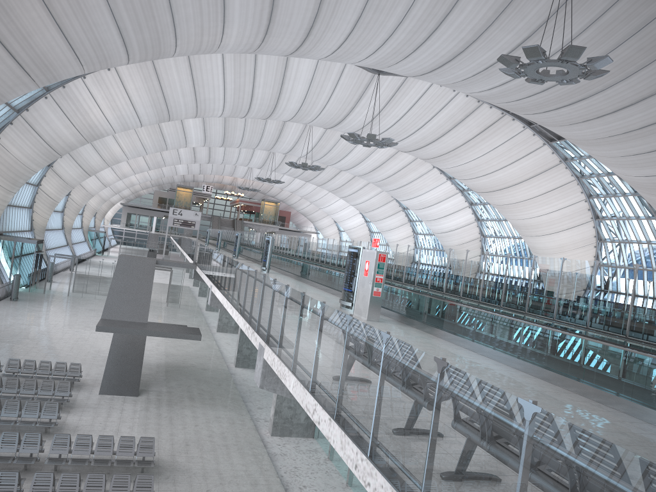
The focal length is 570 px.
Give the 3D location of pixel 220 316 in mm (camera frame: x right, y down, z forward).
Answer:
(-7369, 4861, 39014)

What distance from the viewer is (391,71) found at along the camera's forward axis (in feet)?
107

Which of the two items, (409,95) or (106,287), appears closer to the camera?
(409,95)

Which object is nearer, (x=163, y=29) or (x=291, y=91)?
(x=163, y=29)

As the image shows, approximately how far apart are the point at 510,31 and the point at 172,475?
74.9ft

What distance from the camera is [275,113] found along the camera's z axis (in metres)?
45.0

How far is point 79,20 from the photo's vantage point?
21646 mm

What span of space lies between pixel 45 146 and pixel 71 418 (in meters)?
26.5

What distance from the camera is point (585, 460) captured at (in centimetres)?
250

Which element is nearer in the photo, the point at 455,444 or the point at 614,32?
the point at 455,444

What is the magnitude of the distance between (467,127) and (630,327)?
119 ft

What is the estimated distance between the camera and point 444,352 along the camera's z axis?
36.7 feet

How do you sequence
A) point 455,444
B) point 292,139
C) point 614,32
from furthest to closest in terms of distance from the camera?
point 292,139 > point 614,32 > point 455,444

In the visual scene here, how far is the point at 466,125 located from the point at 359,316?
32602 mm

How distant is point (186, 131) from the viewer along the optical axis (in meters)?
57.8

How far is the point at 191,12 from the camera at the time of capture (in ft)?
76.1

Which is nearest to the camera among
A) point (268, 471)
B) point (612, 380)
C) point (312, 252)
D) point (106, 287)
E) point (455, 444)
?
point (455, 444)

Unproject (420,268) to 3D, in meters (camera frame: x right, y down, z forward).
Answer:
(2.98, 0.73, 18.31)

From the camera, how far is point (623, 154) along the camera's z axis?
34084 millimetres

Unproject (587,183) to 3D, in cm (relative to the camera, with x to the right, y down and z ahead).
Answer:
(2105, -506, 4604)

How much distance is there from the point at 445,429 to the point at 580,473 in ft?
3.92

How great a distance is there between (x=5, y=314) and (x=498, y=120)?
36.3 meters

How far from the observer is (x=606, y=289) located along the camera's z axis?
10.7m
